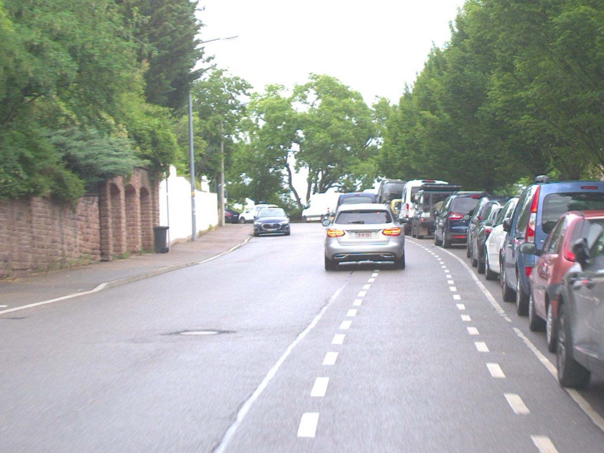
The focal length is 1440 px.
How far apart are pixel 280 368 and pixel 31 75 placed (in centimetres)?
1840

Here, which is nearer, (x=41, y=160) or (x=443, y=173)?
(x=41, y=160)

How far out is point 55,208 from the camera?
33.8 meters

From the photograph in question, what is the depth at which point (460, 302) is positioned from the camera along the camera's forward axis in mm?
21595

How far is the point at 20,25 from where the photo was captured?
27.4 meters

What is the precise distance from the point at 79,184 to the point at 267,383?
23.4 m

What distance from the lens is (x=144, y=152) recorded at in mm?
40184

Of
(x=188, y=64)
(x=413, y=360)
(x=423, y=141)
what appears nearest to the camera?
(x=413, y=360)

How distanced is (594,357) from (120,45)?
72.6 ft

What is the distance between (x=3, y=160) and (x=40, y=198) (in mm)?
2634

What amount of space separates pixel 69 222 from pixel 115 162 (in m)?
4.26

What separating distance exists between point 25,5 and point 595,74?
1266 cm

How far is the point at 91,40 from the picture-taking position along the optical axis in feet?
101

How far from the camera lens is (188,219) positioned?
5766cm

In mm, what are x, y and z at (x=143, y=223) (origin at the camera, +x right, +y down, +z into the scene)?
(-5194, -104, 47104)

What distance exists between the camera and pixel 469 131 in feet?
191

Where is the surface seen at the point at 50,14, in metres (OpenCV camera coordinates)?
(-5.33, -4.47, 30.29)

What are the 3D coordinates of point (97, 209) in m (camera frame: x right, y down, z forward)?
(-5.43, -0.45, 37.97)

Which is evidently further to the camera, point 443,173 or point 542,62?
point 443,173

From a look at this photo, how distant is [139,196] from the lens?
47.1 meters

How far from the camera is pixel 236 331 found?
17.0 metres

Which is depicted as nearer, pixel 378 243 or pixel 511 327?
pixel 511 327

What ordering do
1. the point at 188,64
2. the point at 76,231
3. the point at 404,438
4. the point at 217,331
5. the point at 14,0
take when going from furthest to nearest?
1. the point at 188,64
2. the point at 76,231
3. the point at 14,0
4. the point at 217,331
5. the point at 404,438
